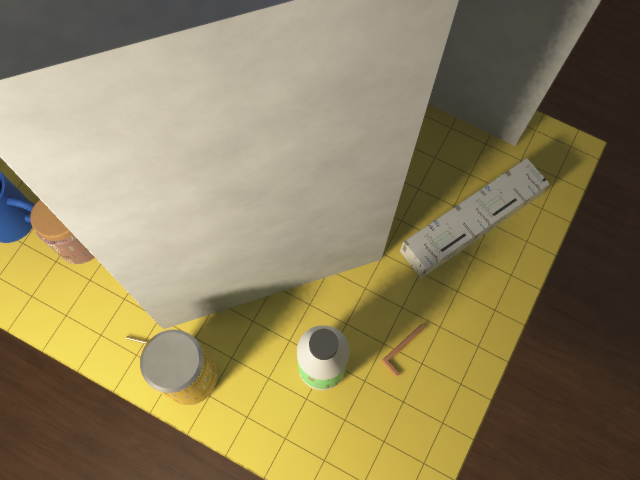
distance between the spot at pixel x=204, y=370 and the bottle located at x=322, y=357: 13.2 centimetres
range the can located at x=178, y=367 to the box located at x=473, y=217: 40.1 centimetres
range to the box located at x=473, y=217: 87.5 centimetres
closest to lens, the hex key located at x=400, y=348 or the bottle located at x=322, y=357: the bottle
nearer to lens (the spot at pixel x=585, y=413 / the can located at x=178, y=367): the can located at x=178, y=367
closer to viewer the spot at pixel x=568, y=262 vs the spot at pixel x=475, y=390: the spot at pixel x=475, y=390
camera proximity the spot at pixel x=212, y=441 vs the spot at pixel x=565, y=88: the spot at pixel x=212, y=441
